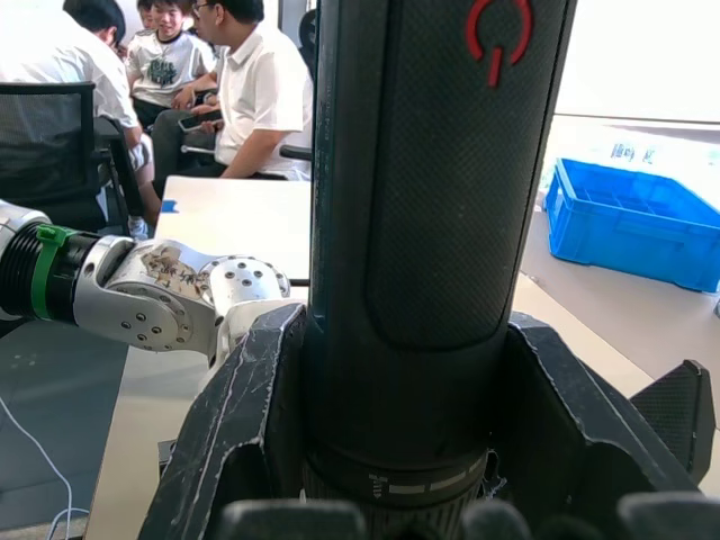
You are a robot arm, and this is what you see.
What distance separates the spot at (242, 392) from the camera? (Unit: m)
0.062 m
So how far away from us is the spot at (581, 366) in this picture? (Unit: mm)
68 mm
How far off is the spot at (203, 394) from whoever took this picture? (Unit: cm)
6.3 cm
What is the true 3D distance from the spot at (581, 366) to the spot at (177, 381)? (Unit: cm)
27.9 cm
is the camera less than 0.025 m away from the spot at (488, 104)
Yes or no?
no
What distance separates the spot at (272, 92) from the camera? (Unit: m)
1.277 m
